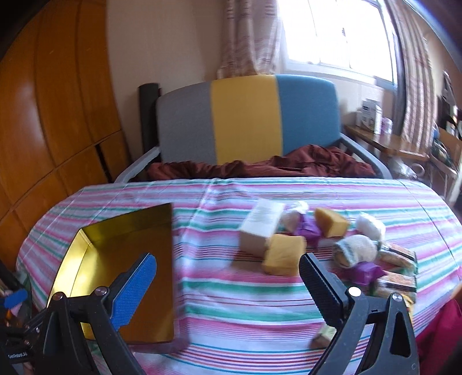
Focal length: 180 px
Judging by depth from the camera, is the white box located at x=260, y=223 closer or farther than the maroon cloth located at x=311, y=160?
closer
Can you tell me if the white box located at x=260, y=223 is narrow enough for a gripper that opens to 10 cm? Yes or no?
Yes.
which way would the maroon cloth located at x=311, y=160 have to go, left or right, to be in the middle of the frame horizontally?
left
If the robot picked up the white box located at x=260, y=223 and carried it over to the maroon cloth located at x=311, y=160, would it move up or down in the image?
up
